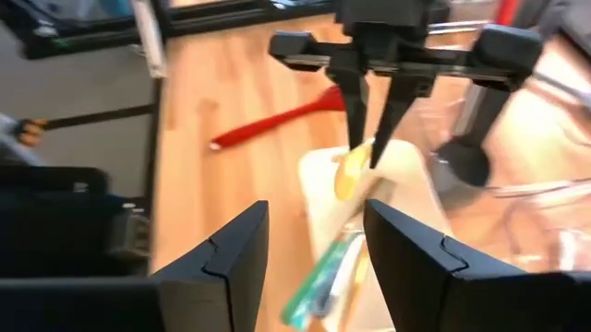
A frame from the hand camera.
am i right that the point at x=302, y=123 is further from camera than the point at x=167, y=36
(Y/N) Answer: N
What depth does the camera see the point at x=350, y=279 at? Answer: 29.8 centimetres
From the camera, how far is the point at x=174, y=243? Answer: 38.6 centimetres
Range to the point at x=101, y=202? Answer: 39.9 centimetres
